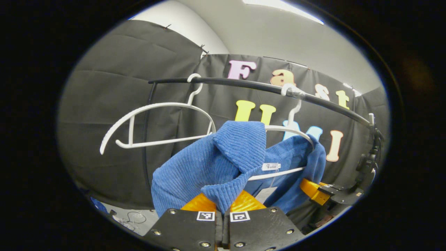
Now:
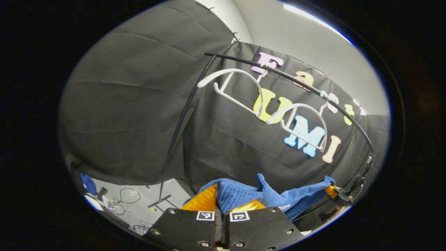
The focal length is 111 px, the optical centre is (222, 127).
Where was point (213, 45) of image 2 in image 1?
[181, 64]
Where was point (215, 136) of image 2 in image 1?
hidden
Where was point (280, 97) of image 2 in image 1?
[261, 105]
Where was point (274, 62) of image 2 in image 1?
[246, 68]
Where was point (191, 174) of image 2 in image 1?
hidden
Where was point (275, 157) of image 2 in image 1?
hidden
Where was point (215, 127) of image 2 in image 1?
hidden
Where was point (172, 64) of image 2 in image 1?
[141, 96]
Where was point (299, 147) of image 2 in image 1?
hidden
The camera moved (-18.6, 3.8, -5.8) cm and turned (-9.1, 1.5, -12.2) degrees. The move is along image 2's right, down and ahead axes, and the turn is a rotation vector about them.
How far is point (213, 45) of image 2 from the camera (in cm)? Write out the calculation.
Match in image 1: (181, 64)
Lens distortion: too large to triangulate
Depth: about 81.5 cm
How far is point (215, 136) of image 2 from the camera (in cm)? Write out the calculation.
Match in image 1: hidden, so can't triangulate
Depth: about 101.4 cm
